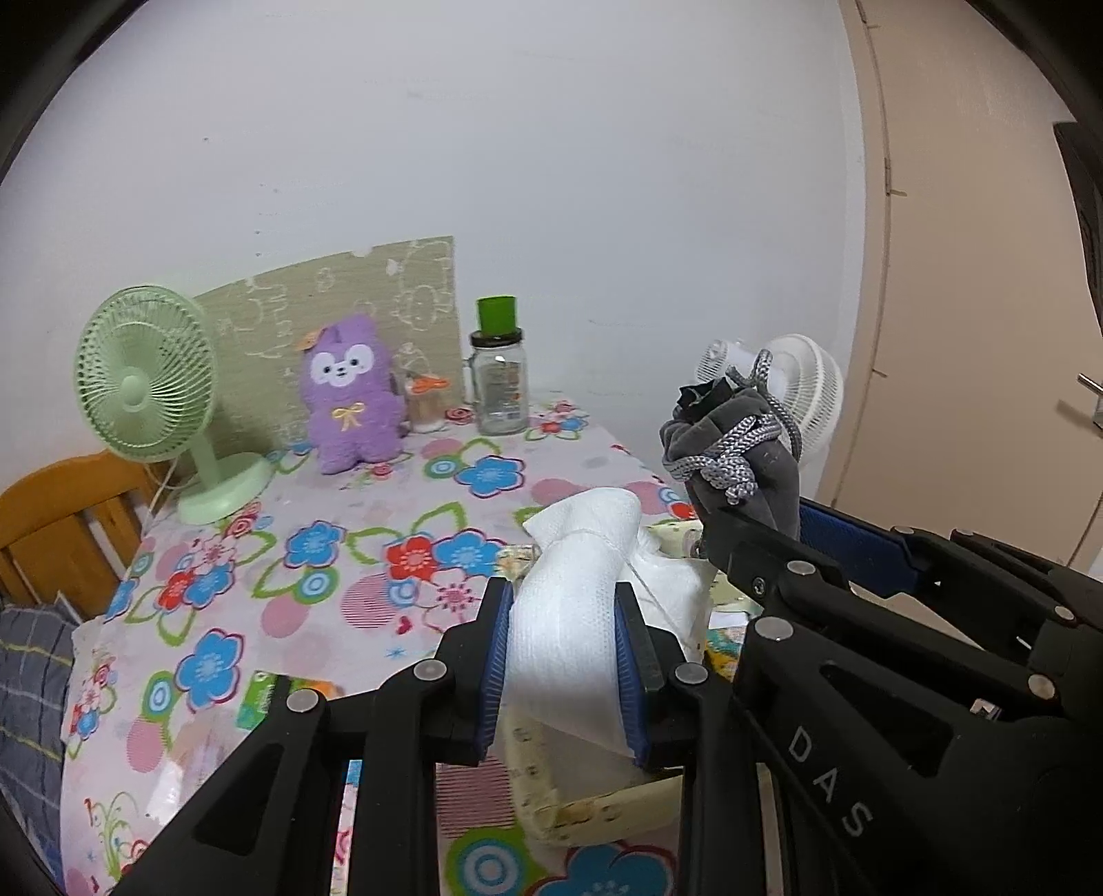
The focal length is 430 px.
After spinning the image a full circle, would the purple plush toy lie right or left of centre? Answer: Left.
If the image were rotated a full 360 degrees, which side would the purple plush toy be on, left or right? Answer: Left.
